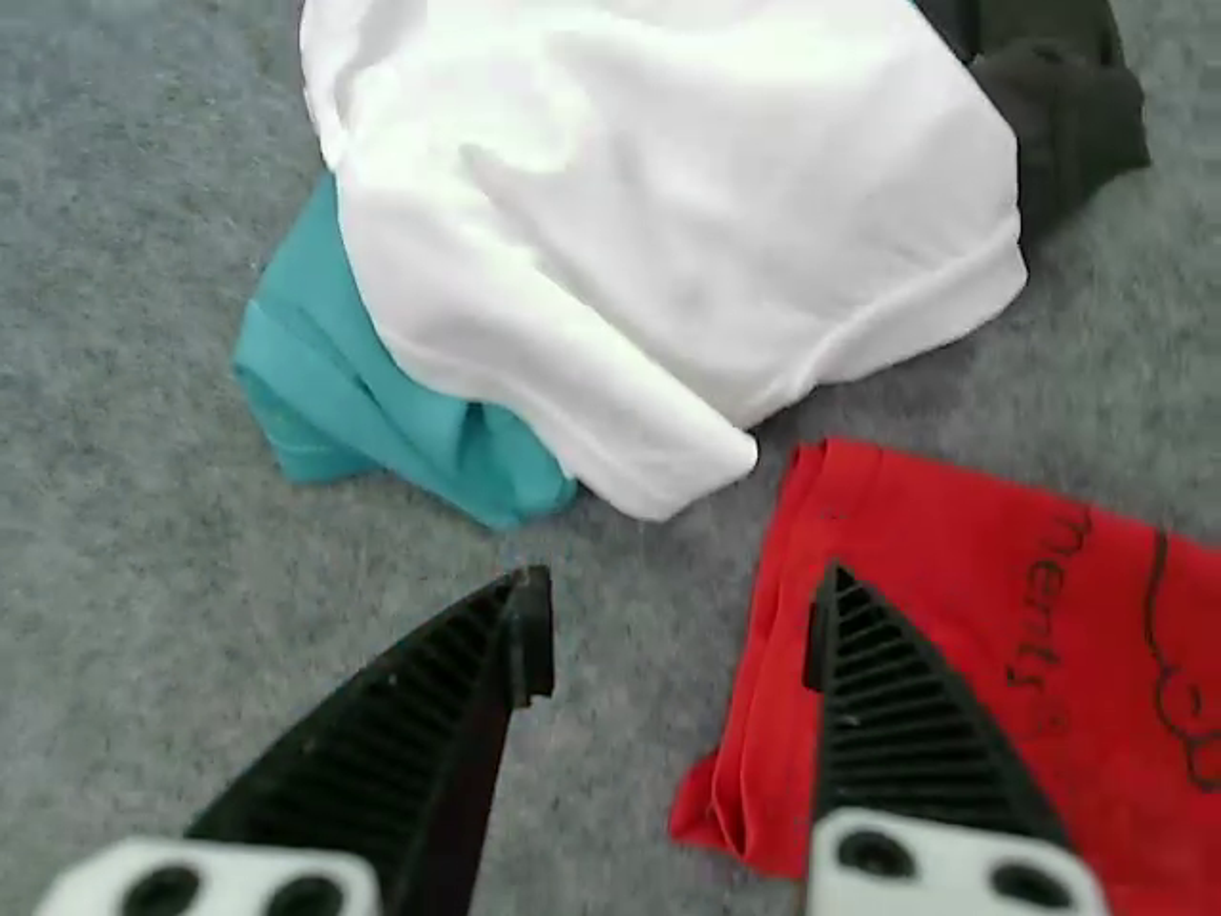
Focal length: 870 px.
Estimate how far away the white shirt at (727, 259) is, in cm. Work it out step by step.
Physical span: about 18.3 cm
Endpoints: (351, 259), (1021, 259)
Span in pixels = 1021 - 351 = 670 px
Depth = focal length * physical span / span in pixels = 870 * 18.3 / 670 = 23.8 cm
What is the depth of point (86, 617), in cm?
28.4
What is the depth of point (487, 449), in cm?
25.9
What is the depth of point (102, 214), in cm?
28.3
